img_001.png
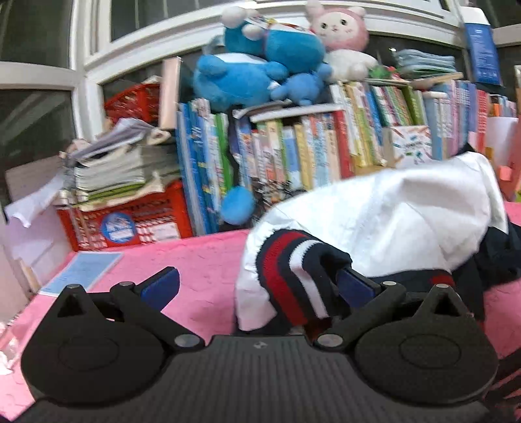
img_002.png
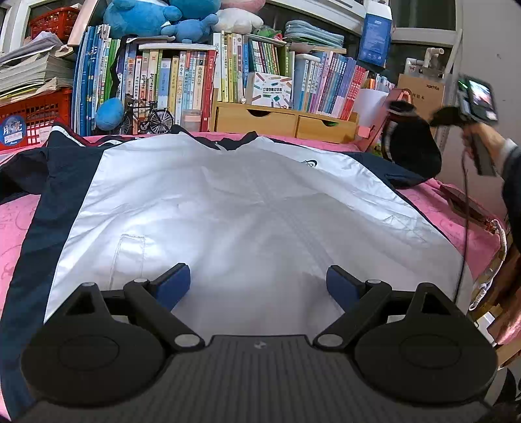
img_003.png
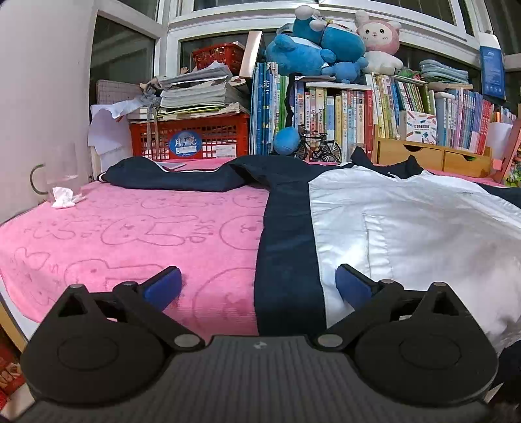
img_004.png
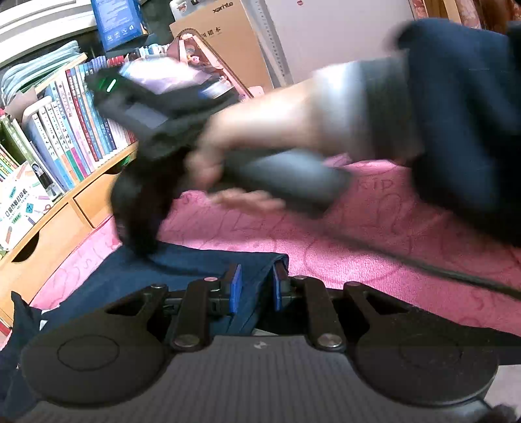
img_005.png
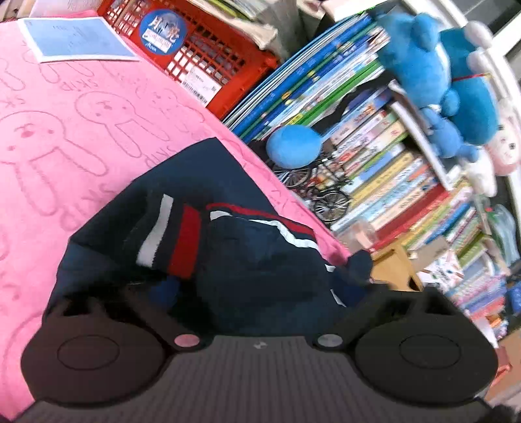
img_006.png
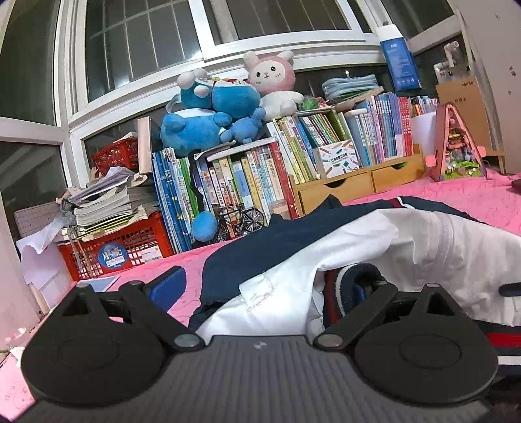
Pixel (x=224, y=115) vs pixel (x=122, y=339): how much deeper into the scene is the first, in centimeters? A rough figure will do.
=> 59 centimeters.
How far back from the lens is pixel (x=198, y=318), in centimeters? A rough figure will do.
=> 29 centimeters.
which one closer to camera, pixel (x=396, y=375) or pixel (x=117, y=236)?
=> Pixel (x=396, y=375).
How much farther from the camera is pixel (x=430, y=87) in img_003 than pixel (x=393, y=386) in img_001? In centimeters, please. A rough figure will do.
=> 54 centimeters.
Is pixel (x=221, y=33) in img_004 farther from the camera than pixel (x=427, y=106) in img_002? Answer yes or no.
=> No.
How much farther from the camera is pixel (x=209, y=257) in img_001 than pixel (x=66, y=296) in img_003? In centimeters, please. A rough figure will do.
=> 34 centimeters.
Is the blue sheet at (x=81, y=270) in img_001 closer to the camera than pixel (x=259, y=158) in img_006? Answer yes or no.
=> Yes.
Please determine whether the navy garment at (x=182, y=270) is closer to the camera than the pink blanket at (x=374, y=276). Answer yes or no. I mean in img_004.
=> No.
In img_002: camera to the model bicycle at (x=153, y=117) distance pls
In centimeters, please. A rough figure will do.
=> 53 centimeters.
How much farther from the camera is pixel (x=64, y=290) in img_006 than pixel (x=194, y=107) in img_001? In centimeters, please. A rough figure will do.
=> 8 centimeters.
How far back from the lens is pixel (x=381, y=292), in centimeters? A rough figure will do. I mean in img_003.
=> 8 centimeters.
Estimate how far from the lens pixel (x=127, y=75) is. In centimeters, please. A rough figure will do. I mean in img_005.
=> 24 centimeters.
